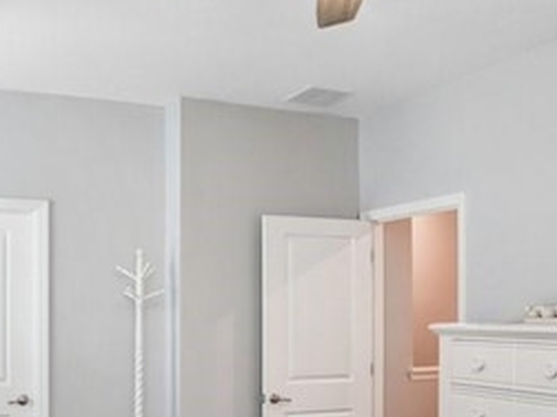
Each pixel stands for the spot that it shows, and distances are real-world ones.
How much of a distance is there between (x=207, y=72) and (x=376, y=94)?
3.58 feet

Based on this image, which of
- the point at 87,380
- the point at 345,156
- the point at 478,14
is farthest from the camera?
the point at 345,156

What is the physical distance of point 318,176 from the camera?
5132mm

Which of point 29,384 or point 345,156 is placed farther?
point 345,156

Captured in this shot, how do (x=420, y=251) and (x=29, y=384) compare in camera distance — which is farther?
(x=420, y=251)

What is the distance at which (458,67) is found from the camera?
4.38m

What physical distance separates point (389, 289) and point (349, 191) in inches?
28.1

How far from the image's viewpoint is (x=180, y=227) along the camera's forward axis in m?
4.60

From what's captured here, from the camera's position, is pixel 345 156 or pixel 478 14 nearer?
pixel 478 14

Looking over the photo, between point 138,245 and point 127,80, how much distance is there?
0.98m

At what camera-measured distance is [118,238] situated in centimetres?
461

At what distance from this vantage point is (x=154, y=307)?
4.66 m

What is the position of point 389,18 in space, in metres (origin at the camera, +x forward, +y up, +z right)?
(3.64, 0.81, 0.46)

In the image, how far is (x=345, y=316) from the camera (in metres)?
4.99

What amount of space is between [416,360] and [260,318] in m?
1.32

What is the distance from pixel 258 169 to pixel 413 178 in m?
0.92

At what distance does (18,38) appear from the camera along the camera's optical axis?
3.60 m

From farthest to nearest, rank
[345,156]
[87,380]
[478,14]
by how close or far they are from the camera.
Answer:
[345,156], [87,380], [478,14]

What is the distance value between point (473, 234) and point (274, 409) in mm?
1516

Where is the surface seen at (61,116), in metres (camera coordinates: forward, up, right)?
(4.54, 0.55, -1.29)

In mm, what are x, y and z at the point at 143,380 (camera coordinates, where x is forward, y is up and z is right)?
(4517, -1031, -809)

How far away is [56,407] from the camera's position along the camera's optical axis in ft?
14.1

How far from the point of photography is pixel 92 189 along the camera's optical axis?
4.58 metres
